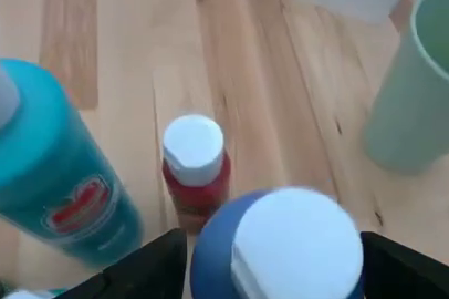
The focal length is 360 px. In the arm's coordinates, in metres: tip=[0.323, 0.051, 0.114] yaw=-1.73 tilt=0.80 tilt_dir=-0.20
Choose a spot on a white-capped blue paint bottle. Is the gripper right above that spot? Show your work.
White-capped blue paint bottle: pixel (275, 276)
Spot straight below the gripper: (275, 244)
Error right in the picture ≈ -0.005 m
Error up in the picture ≈ -0.016 m
Picture right, in the arm's axes = (cos(yaw), sin(yaw)) = (cos(-1.73), sin(-1.73)) = (-0.159, -0.987)
Picture up, in the arm's axes = (-sin(yaw), cos(yaw)) = (0.987, -0.159)
Move = error right × picture right + error up × picture up = -0.005 × (-0.159, -0.987) + (-0.016) × (0.987, -0.159) = (-0.015, 0.007) m
New position = tip + move = (0.323, 0.051) + (-0.015, 0.007) = (0.308, 0.058) m
Distance to move = √((-0.015)² + 0.007²) = 0.017 m
Lined up (within 0.02 m)? 0.017 < 0.02, so yes
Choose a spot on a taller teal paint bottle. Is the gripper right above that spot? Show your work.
Taller teal paint bottle: pixel (8, 158)
Spot straight below the gripper: (275, 244)
Error right in the picture ≈ -0.081 m
Error up in the picture ≈ 0.021 m
Picture right, in the arm's axes = (cos(yaw), sin(yaw)) = (cos(-1.73), sin(-1.73)) = (-0.159, -0.987)
Picture up, in the arm's axes = (-sin(yaw), cos(yaw)) = (0.987, -0.159)
Move = error right × picture right + error up × picture up = -0.081 × (-0.159, -0.987) + 0.021 × (0.987, -0.159) = (0.034, 0.077) m
New position = tip + move = (0.323, 0.051) + (0.034, 0.077) = (0.357, 0.128) m
Distance to move = √(0.034² + 0.077²) = 0.084 m
Lined up (within 0.02 m)? 0.084 ≥ 0.02, so no
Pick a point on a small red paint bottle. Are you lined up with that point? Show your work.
Small red paint bottle: pixel (194, 167)
Spot straight below the gripper: (275, 244)
Error right in the picture ≈ -0.030 m
Error up in the picture ≈ 0.041 m
Picture right, in the arm's axes = (cos(yaw), sin(yaw)) = (cos(-1.73), sin(-1.73)) = (-0.159, -0.987)
Picture up, in the arm's axes = (-sin(yaw), cos(yaw)) = (0.987, -0.159)
Move = error right × picture right + error up × picture up = -0.030 × (-0.159, -0.987) + 0.041 × (0.987, -0.159) = (0.045, 0.023) m
New position = tip + move = (0.323, 0.051) + (0.045, 0.023) = (0.368, 0.074) m
Distance to move = √(0.045² + 0.023²) = 0.051 m
Lined up (within 0.02 m)? 0.051 ≥ 0.02, so no
